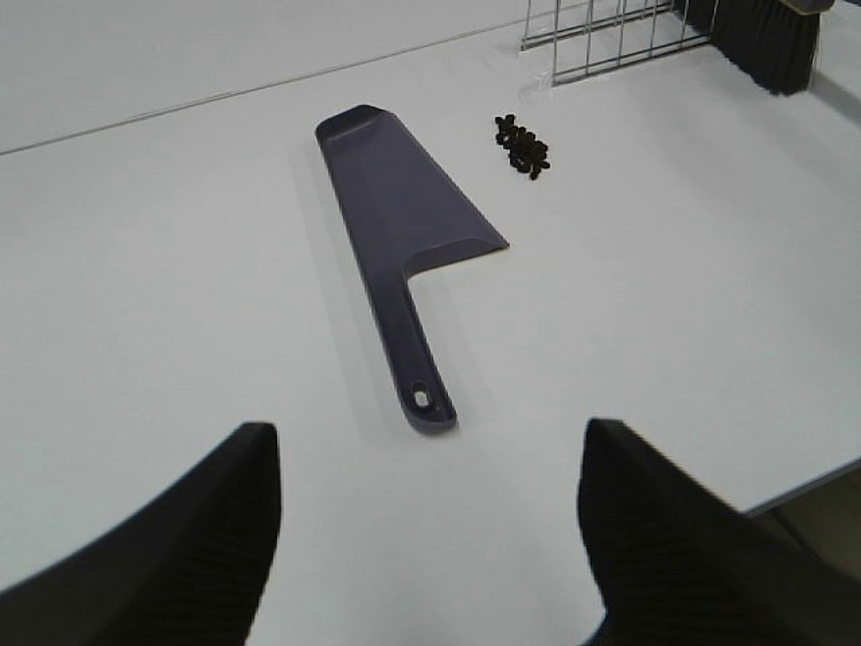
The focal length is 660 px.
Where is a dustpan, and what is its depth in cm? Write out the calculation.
Pixel: (398, 222)
Endpoints: (364, 281), (503, 237)
Apparent size = sqrt((503 - 364)**2 + (281 - 237)**2) = 146 px
Real size ~ 11.5 cm
Distance from the camera = focal length * real size / apparent size = 660 * 11.5 / 146 = 52.0 cm
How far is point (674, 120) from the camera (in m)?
0.61
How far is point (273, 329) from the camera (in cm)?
47.9
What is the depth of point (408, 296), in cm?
48.3
